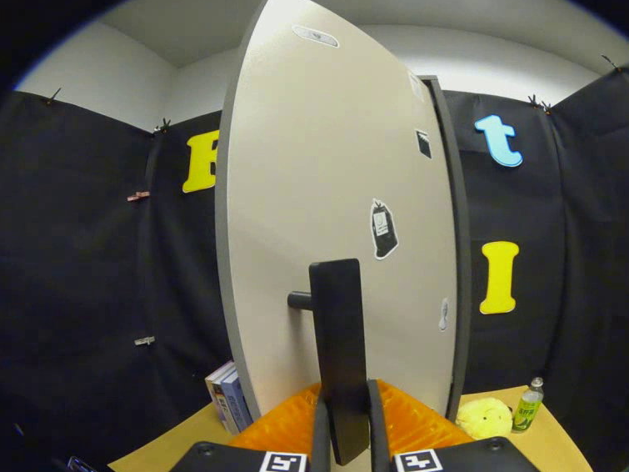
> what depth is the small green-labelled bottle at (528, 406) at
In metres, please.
It's 0.395 m away.
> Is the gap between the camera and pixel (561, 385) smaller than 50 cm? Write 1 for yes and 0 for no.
0
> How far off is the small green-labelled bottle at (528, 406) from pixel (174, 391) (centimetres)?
My estimate is 137.1 cm.
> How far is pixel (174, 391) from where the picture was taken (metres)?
0.944 m from the camera.
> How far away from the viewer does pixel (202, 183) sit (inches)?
Looks like 41.8 in.
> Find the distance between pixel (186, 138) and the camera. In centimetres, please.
I'd say 111.6 cm.
